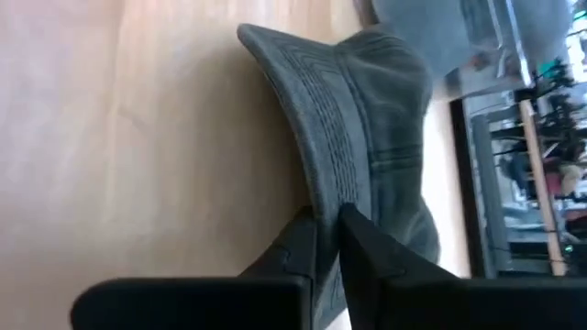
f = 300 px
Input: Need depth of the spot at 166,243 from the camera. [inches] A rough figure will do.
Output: 4 inches
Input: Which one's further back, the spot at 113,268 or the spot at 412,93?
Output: the spot at 412,93
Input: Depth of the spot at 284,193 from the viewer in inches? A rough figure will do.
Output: 6 inches
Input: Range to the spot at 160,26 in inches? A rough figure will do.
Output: 5 inches
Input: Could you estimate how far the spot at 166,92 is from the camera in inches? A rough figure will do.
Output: 4 inches
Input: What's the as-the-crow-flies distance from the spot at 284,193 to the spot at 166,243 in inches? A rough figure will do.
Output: 2 inches
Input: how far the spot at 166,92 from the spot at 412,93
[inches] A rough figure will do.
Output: 5 inches
